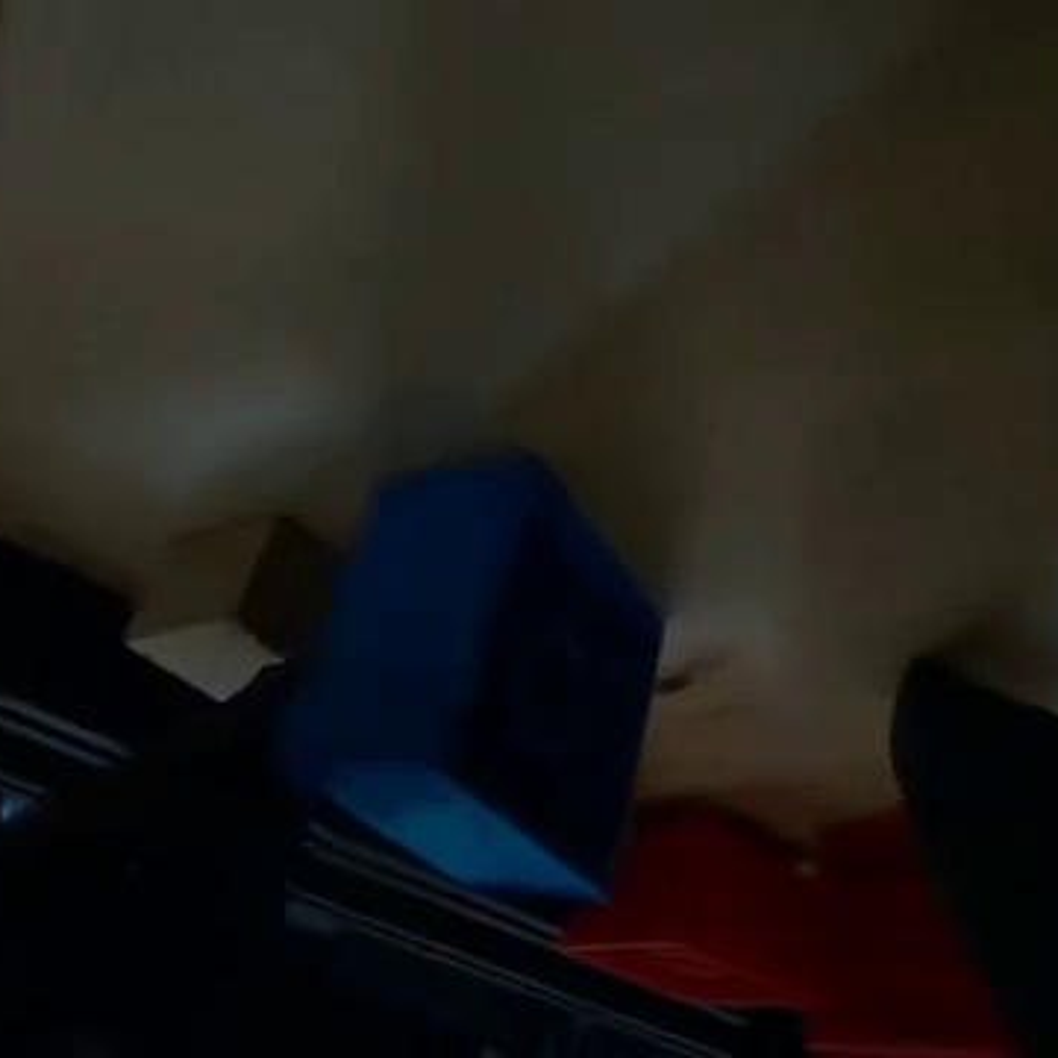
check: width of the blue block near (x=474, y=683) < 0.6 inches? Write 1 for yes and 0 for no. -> 0
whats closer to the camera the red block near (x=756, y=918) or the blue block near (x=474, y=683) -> the blue block
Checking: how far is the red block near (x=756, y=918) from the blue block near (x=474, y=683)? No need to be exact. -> about 3 inches
